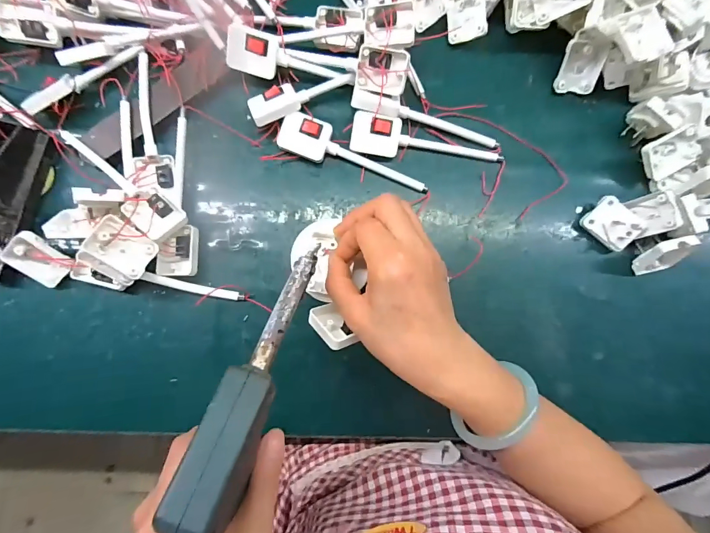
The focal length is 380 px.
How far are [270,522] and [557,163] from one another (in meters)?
0.411

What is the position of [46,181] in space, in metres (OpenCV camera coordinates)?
(-0.303, -0.083, 0.370)

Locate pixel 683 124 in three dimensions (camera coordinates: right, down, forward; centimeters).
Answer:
(31.4, -13.6, 37.1)

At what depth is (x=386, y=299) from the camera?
0.235 meters

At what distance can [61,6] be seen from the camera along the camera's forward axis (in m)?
0.365

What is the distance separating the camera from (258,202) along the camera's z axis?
0.381 m

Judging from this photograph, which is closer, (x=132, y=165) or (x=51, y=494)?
(x=132, y=165)

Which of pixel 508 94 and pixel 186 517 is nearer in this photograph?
pixel 186 517

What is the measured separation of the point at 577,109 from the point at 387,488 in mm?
415

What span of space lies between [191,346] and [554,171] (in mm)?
412

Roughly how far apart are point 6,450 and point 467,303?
3.953ft

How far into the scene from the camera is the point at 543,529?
218mm

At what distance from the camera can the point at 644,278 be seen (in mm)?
391

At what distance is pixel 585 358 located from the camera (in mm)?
377

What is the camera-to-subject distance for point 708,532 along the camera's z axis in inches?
42.56

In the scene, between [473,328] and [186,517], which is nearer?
[186,517]

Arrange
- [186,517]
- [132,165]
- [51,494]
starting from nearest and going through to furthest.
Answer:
[186,517] → [132,165] → [51,494]

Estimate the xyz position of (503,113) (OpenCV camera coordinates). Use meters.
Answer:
(0.155, -0.160, 0.402)

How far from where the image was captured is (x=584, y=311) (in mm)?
383

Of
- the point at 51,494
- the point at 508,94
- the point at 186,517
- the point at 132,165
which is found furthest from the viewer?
the point at 51,494

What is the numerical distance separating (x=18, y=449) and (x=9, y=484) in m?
0.122

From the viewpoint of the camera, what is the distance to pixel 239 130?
0.385 meters

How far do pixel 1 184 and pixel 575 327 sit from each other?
0.557 meters
